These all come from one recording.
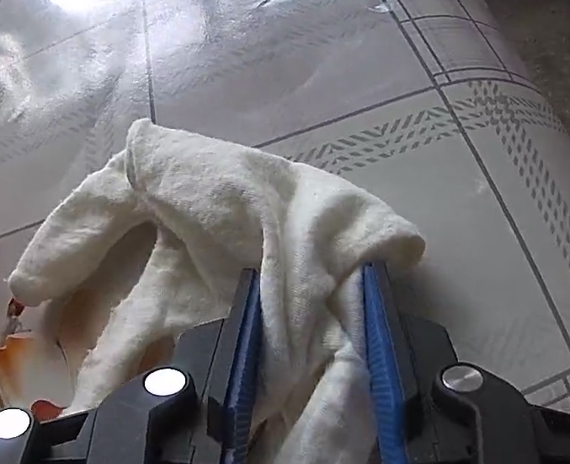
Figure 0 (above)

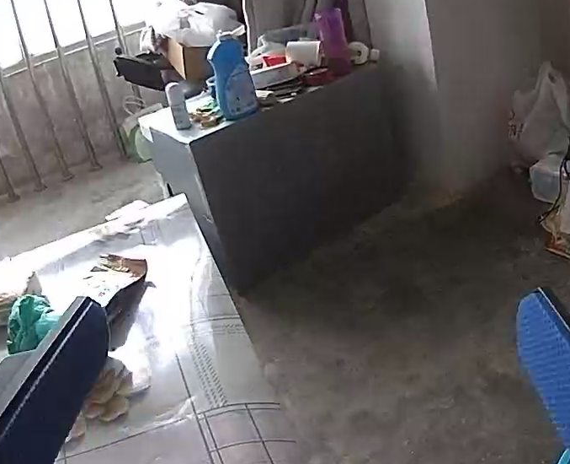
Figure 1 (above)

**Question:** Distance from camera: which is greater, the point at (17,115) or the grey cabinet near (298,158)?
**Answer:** point at (17,115)

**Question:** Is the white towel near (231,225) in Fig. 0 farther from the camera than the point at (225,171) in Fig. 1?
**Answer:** No.

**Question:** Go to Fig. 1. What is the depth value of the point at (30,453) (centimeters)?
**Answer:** 7.6

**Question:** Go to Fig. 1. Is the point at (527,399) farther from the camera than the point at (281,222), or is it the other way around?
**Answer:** point at (281,222)

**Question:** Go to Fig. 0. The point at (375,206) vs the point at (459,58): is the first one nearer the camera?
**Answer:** Yes.

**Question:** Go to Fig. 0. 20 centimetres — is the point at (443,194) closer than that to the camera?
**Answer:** Yes.

